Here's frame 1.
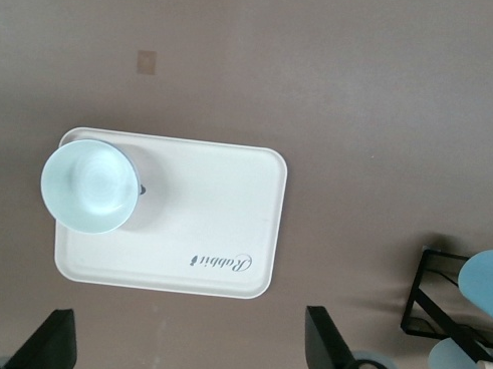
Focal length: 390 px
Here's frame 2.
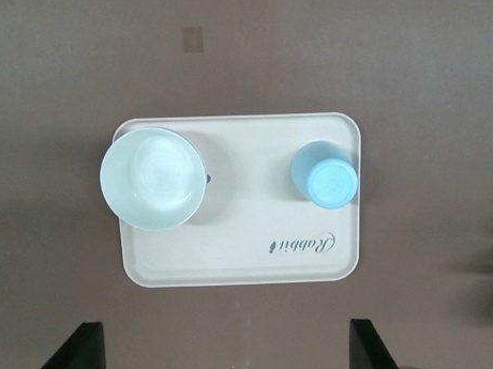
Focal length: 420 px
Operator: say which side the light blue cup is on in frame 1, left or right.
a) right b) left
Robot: b
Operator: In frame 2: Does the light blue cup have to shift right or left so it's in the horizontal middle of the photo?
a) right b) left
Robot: b
